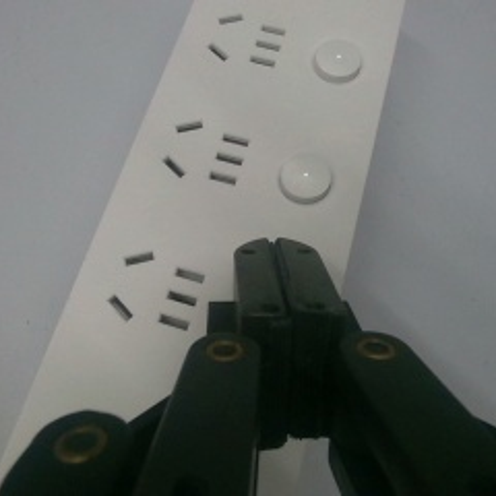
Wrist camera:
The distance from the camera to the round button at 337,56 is 12.0cm.
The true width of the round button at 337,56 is 1.2cm.
